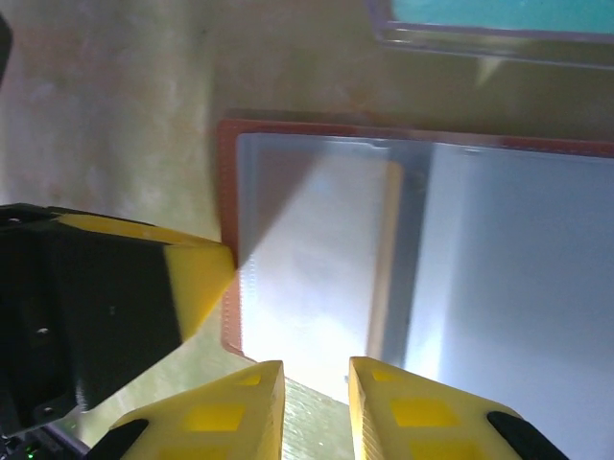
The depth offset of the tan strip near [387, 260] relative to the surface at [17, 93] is -10 centimeters.
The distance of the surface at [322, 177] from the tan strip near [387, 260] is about 4 centimeters.
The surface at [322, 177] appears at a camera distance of 13 centimeters.
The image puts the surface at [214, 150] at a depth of 16 centimeters.
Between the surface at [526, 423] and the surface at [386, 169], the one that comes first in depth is the surface at [526, 423].
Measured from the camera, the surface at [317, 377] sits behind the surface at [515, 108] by 6 centimeters.
